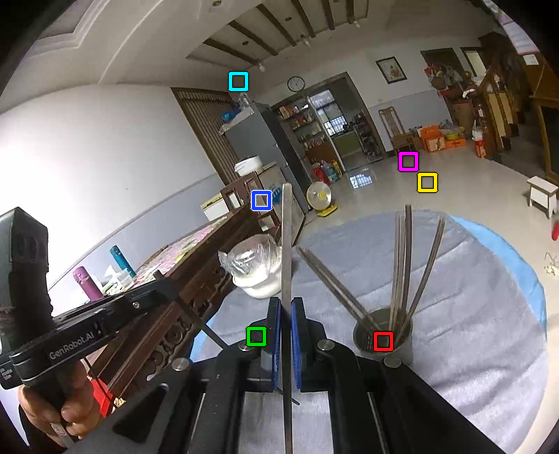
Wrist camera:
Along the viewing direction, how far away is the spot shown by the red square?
About 0.26 m.
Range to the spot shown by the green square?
About 0.09 m.
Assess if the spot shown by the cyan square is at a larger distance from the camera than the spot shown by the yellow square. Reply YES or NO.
YES.
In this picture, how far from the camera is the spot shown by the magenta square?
About 3.11 m.
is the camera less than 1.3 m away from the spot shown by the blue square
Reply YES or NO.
NO.
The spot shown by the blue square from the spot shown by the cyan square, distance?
About 3.36 m.
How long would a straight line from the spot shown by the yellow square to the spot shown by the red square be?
About 2.68 m.
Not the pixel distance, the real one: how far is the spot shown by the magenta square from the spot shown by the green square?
About 4.04 m.
